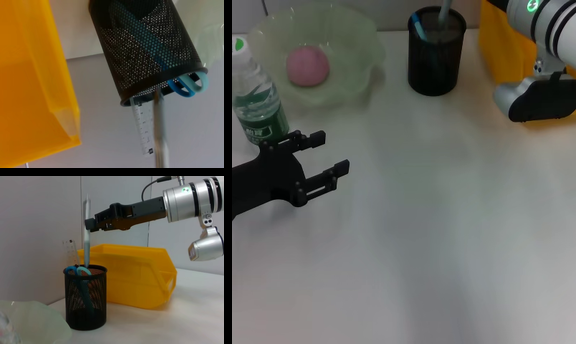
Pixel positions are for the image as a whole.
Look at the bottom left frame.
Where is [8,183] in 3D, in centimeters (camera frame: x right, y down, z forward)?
(-18.0, -13.8, 38.4)

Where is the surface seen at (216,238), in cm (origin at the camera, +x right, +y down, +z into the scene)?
(16.2, -3.4, 32.5)

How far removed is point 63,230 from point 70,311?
0.204 m

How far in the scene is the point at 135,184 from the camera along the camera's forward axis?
2.487 ft

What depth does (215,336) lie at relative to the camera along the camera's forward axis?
1.228ft

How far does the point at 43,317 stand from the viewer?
346 mm

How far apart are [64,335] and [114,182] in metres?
0.504

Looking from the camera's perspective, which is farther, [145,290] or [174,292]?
[174,292]

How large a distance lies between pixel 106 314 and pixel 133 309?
0.082m

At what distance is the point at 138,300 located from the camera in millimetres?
473

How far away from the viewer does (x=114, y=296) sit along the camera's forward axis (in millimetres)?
496

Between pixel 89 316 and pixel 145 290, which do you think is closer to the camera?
pixel 89 316

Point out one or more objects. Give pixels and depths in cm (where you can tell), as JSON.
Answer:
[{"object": "black wire-mesh pen holder", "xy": [85, 297]}, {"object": "light blue-handled scissors", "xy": [78, 271], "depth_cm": 37.8}, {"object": "bright yellow plastic trash can", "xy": [135, 276], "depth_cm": 45.9}, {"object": "slim silver-grey pen", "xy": [86, 232], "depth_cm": 40.3}]

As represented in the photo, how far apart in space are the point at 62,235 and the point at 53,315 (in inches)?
8.77

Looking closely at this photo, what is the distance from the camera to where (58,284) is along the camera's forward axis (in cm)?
51.8

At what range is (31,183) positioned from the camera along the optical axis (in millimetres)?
422

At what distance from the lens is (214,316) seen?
17.64 inches

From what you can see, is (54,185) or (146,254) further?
(146,254)
